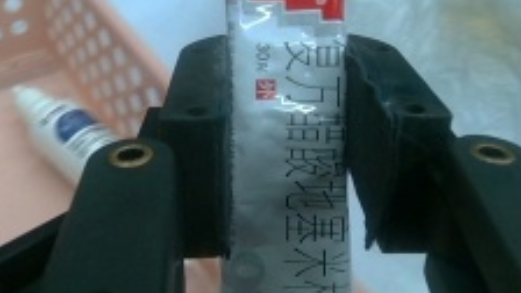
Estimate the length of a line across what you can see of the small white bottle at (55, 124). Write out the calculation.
True size ≈ 2.6 cm
Opposite edges: (36, 145), (74, 104)
Size in the image = √((74 - 36)² + (145 - 104)²) = 56 px
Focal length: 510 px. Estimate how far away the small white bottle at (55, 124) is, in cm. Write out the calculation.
Distance from the camera = focal length · true size / size in the image = 510 · 2.6 / 56 = 23.7 cm
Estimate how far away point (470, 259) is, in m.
0.069
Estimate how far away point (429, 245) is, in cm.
8.4
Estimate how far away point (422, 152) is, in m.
0.079
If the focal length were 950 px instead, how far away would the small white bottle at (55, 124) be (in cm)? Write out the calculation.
Distance from the camera = focal length · true size / size in the image = 950 · 2.6 / 56 = 44.1 cm
